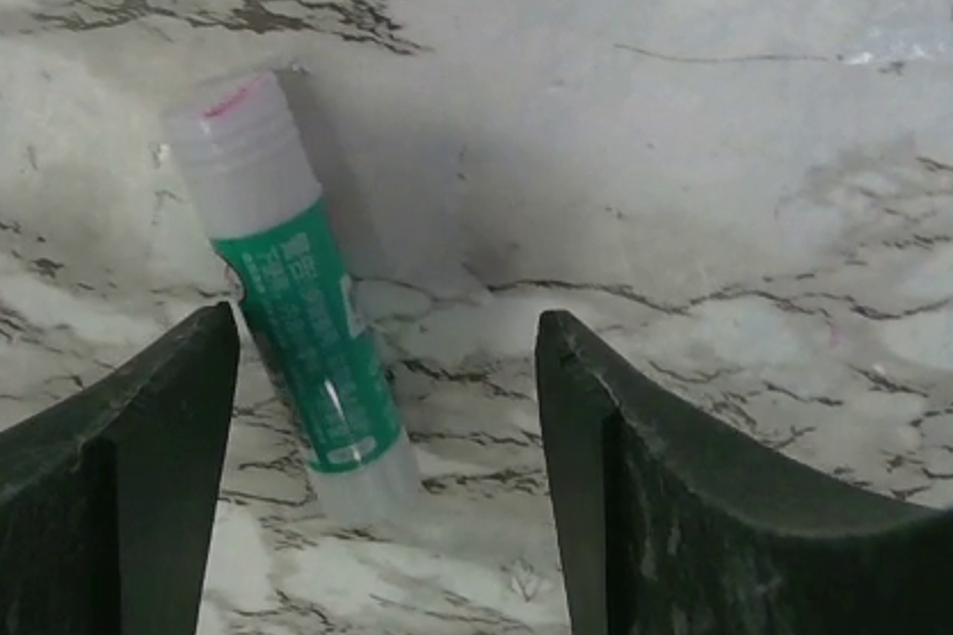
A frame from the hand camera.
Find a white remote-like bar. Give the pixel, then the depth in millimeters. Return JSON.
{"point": null, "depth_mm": null}

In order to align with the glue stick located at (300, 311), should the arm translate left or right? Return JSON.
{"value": "left"}

